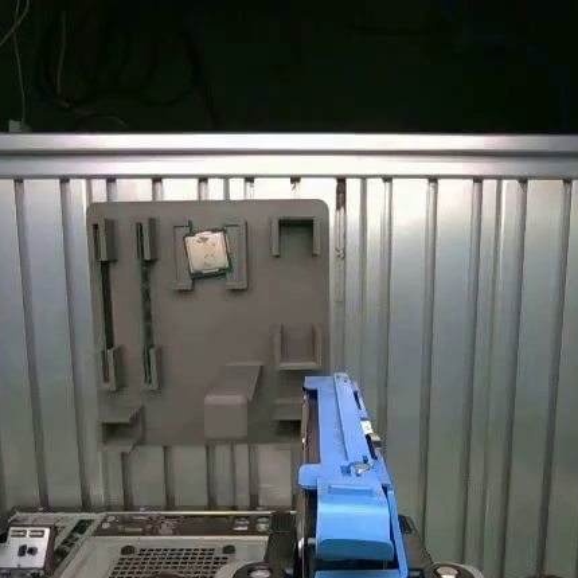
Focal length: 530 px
<question>Tell me the width of the small chip in the real world. (Unit: millimeters)</question>
<answer>34</answer>
